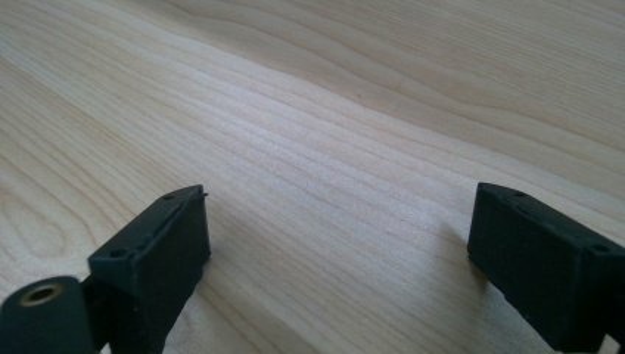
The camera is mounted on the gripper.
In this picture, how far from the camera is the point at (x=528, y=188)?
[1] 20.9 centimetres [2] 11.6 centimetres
2
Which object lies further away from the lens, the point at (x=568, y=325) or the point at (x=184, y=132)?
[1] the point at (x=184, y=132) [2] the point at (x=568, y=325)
1
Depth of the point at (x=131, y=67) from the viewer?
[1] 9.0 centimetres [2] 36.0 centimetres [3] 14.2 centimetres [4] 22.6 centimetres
3
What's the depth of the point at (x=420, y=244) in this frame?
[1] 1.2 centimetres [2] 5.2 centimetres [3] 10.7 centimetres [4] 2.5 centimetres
3
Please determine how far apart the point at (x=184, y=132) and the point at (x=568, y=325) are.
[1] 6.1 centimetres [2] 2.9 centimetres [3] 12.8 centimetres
3
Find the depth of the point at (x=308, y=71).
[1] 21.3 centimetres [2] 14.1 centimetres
2
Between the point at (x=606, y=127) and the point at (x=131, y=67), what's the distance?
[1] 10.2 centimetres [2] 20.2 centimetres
2
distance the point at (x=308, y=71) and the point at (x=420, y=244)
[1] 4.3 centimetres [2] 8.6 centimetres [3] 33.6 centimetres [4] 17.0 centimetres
2
